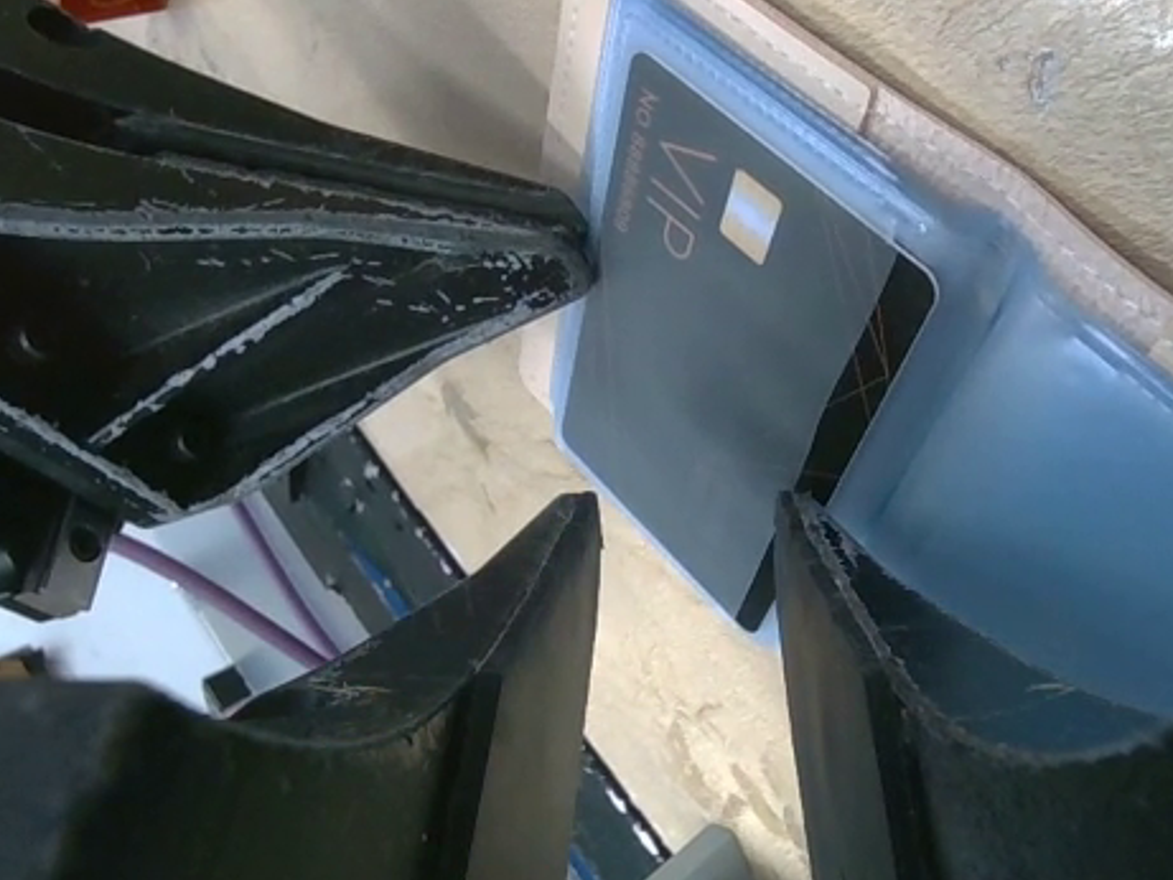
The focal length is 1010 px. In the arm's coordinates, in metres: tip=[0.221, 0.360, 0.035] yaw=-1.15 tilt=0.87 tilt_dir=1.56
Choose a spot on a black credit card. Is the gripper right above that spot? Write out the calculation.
Black credit card: at (749, 331)
Spot straight below the gripper: (750, 473)
Error right in the image ≈ -0.001 m
Error up in the image ≈ 0.025 m
Image right, in the arm's axes = (cos(yaw), sin(yaw)) = (cos(-1.15), sin(-1.15)) = (0.408, -0.913)
Image up, in the arm's axes = (-sin(yaw), cos(yaw)) = (0.913, 0.408)
Move = error right × image right + error up × image up = -0.001 × (0.408, -0.913) + 0.025 × (0.913, 0.408) = (0.022, 0.011) m
Target = tip + move = (0.221, 0.360) + (0.022, 0.011) = (0.243, 0.371) m
Length of the move = √(0.022² + 0.011²) = 0.025 m
Lined up (within 0.02 m)? 0.025 ≥ 0.02, so no
